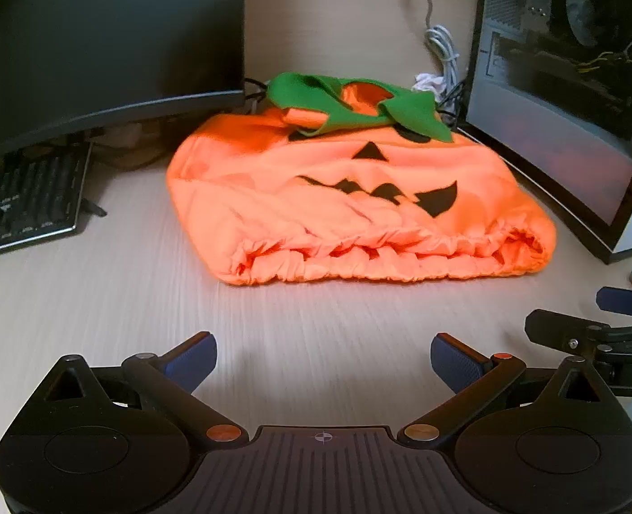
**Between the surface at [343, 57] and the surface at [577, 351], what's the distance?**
The distance is about 20.7 inches.

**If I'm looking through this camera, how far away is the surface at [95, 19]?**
About 7.7 inches from the camera.

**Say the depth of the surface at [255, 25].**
It's 16.4 inches away.

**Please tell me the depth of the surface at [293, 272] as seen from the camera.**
The depth is 9.3 inches.

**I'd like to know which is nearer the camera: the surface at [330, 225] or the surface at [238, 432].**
The closer one is the surface at [238, 432].

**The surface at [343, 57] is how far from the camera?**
19.2 inches.

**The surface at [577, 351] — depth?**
That's 5.8 inches.

